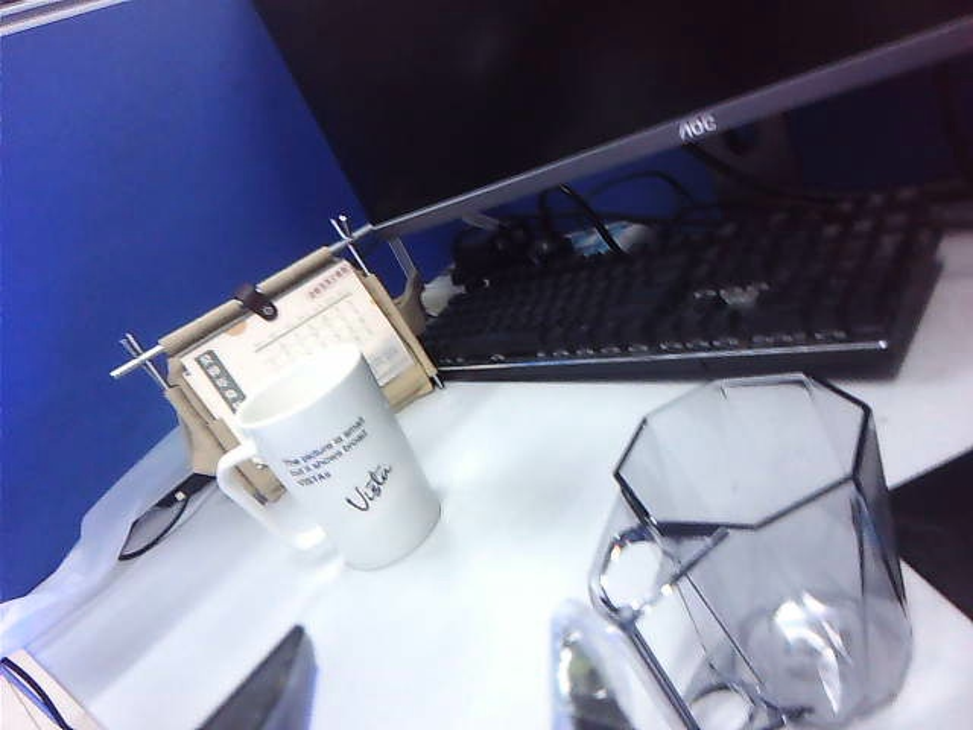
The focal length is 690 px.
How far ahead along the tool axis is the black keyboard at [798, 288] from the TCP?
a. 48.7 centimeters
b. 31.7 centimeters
b

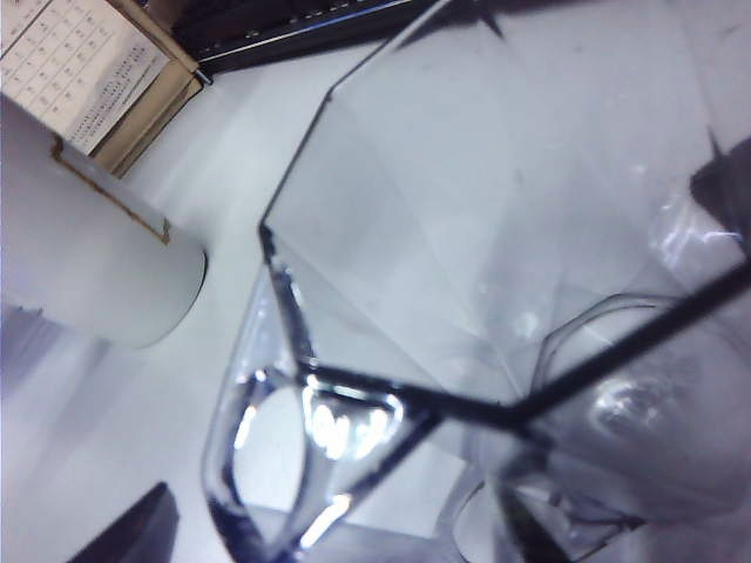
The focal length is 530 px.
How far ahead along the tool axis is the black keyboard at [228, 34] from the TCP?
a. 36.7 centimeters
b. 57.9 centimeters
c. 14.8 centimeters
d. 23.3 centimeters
a

